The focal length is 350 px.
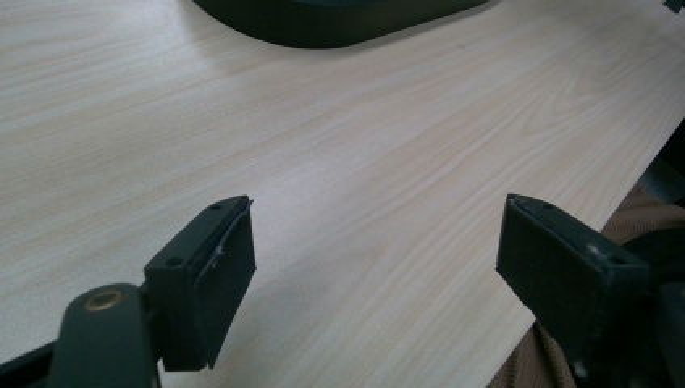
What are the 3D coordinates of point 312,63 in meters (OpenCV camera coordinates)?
(-0.018, -0.077, 0.207)

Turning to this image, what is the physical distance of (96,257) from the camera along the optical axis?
127mm

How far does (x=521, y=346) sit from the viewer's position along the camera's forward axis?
167 millimetres

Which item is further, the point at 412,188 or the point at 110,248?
the point at 412,188

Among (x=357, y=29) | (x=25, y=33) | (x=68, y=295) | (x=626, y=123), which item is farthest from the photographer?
(x=626, y=123)

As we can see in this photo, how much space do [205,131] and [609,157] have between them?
0.262m

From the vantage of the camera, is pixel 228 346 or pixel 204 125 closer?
pixel 228 346

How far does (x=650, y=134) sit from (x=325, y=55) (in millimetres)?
258

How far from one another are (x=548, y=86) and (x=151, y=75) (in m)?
0.269

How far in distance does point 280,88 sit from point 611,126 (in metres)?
0.246

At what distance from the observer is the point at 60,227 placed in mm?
129

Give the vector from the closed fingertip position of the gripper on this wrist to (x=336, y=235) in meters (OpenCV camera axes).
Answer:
(-0.012, 0.011, 0.045)

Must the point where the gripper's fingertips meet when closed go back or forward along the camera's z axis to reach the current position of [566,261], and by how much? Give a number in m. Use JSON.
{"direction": "back", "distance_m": 0.041}

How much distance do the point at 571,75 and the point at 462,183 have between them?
17.4 cm

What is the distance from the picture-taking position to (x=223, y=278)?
79 mm

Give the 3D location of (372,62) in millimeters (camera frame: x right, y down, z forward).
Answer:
(19, -84, 223)

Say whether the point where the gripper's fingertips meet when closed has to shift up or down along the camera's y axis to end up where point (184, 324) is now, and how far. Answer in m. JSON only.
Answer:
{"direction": "down", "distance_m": 0.017}

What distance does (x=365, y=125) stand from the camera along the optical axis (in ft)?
0.640

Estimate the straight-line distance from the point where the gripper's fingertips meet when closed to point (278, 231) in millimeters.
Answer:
54

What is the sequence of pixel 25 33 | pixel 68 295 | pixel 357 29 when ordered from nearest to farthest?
pixel 68 295
pixel 25 33
pixel 357 29

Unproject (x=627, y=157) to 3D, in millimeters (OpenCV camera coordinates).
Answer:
(203, -26, 248)

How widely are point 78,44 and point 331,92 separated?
0.418ft

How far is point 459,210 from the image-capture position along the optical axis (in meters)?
0.184

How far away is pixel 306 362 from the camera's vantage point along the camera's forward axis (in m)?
0.130

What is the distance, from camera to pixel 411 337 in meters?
0.145

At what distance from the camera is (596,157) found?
23.8cm
